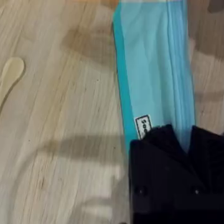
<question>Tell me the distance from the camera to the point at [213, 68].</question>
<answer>284 mm</answer>
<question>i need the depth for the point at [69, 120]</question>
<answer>279 mm</answer>
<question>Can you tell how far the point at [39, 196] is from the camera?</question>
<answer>262 mm</answer>
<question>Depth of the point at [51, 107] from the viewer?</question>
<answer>284 mm</answer>
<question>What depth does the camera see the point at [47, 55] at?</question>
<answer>301 mm</answer>
